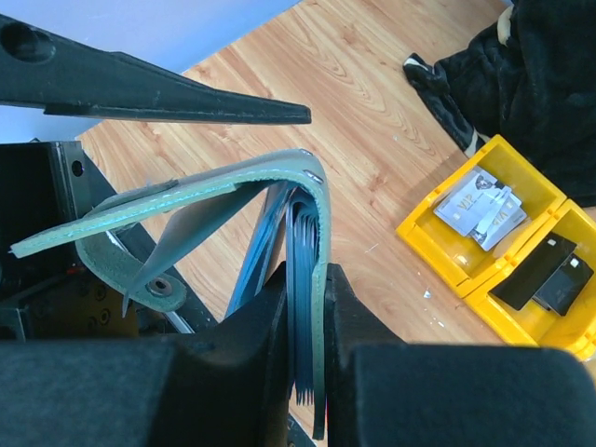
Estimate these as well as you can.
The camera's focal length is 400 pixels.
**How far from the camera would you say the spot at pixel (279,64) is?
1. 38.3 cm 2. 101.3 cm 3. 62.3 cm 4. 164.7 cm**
3

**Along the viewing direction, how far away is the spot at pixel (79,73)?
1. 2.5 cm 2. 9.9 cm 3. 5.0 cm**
2

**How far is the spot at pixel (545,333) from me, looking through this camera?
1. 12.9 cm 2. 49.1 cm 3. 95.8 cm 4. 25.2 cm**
2

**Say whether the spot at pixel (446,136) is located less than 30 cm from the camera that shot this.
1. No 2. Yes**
1

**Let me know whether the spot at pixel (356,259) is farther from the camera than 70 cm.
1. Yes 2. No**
2

